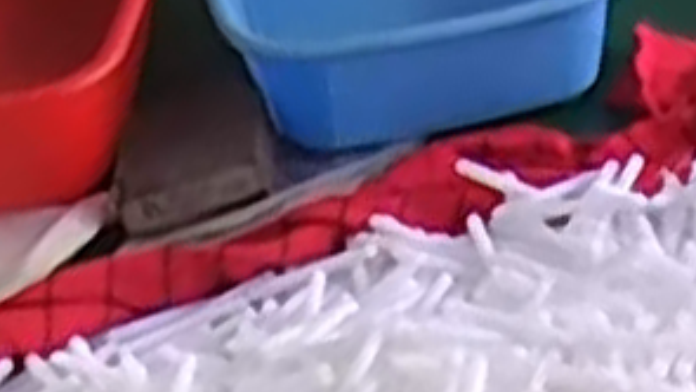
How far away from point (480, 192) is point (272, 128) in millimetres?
127

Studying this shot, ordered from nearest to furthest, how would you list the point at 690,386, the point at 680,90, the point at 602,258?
1. the point at 690,386
2. the point at 602,258
3. the point at 680,90

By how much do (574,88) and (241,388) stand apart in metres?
0.271

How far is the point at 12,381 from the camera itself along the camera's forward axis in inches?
25.78

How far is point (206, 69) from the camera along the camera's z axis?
816 millimetres

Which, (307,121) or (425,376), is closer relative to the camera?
(425,376)

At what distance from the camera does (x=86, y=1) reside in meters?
0.942

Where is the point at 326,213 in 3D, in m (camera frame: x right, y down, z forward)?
(-0.009, 0.008, 0.697)

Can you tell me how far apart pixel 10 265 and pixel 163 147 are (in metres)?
0.125

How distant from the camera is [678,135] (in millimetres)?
729

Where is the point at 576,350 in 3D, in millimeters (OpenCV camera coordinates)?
(82, 56, 577)

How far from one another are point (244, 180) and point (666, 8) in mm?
534

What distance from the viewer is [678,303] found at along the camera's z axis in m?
0.591

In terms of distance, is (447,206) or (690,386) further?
(447,206)

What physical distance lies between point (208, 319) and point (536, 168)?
16.4 centimetres

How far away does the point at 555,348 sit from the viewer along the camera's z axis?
0.578m

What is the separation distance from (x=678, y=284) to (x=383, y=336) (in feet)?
0.374

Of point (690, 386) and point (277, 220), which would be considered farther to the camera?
point (277, 220)

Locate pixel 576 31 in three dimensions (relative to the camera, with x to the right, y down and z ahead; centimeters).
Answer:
(11.0, -7.9, 77.0)

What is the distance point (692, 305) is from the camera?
587 mm

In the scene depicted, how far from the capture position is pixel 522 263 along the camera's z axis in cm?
64.7

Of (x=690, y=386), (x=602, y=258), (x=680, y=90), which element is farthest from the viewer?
(x=680, y=90)

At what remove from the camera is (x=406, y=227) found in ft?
2.276
